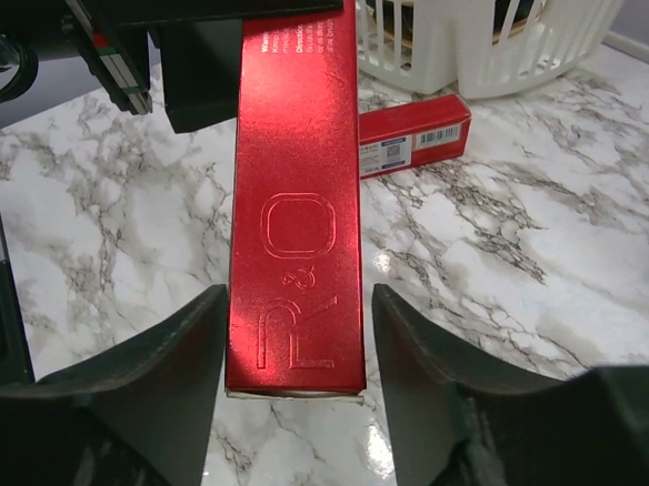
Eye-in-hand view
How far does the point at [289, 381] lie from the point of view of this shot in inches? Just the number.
4.8

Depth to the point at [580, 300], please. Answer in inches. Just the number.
13.3

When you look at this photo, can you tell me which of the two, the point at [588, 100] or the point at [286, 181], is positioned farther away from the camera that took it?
point at [588, 100]

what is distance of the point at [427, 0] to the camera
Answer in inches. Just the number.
15.7

